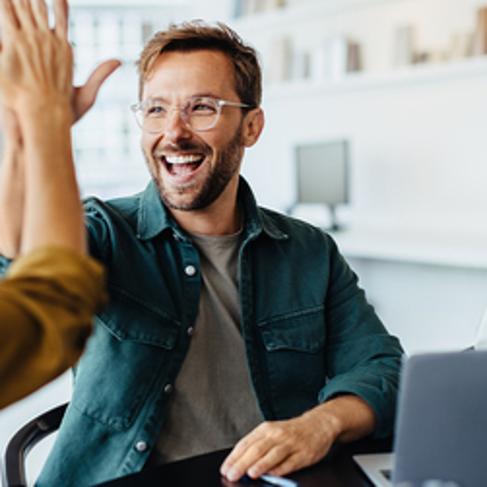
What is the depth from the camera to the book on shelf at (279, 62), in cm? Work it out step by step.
Edges: (279, 36), (281, 81)
Real size across the view ≈ 27.4 cm
Size in pixels = √((281 − 279)² + (81 − 36)²) = 45 px
Focal length ≈ 740 px
Depth = focal length × real size ÷ size in pixels = 740 × 27.4 ÷ 45 = 450.6 cm
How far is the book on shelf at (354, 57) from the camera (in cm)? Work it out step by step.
Edges: (353, 41), (353, 73)
Real size across the view ≈ 17.5 cm
Size in pixels = 73 − 41 = 32 px
Depth = focal length × real size ÷ size in pixels = 740 × 17.5 ÷ 32 = 404.7 cm
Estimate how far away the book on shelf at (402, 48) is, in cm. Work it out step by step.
Edges: (402, 25), (402, 65)
Real size across the view ≈ 20.7 cm
Size in pixels = 65 − 25 = 40 px
Depth = focal length × real size ÷ size in pixels = 740 × 20.7 ÷ 40 = 382.9 cm
